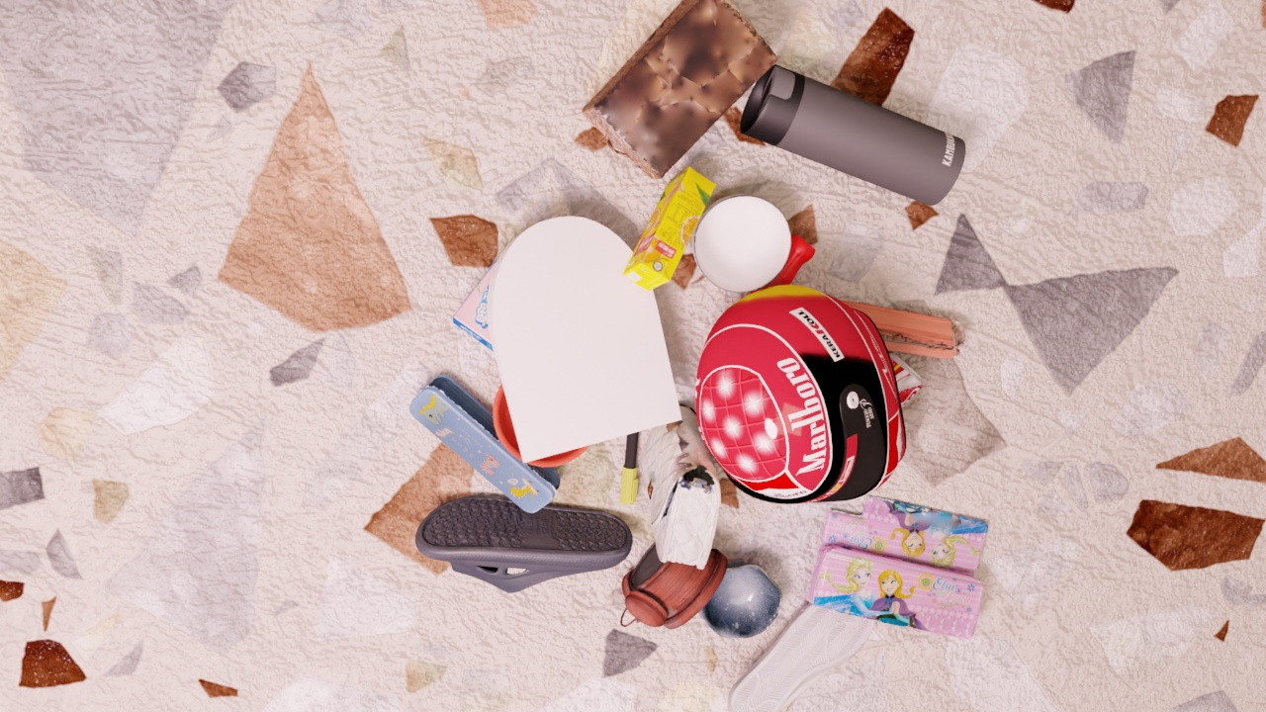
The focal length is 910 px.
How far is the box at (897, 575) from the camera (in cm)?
119.9
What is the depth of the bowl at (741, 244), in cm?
106.4
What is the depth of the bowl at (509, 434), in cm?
110.5
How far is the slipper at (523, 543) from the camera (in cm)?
113.9
